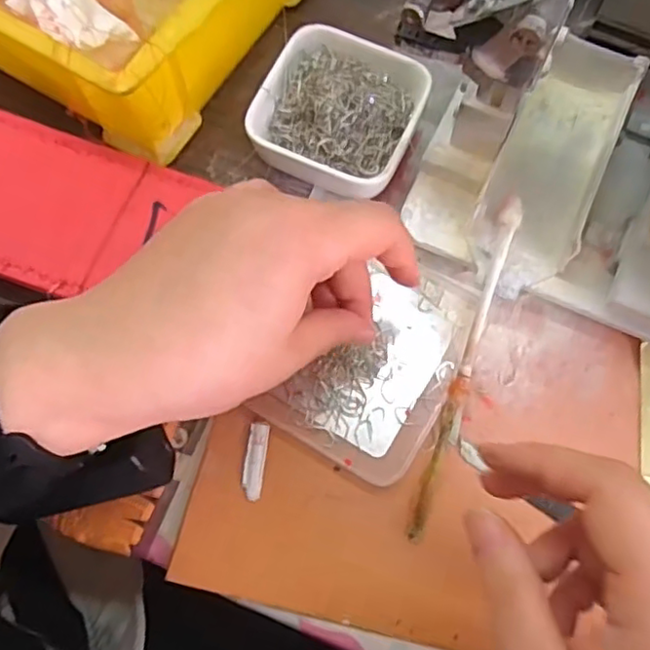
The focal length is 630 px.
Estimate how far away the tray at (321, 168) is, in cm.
33.8
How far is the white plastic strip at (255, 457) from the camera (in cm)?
29.5
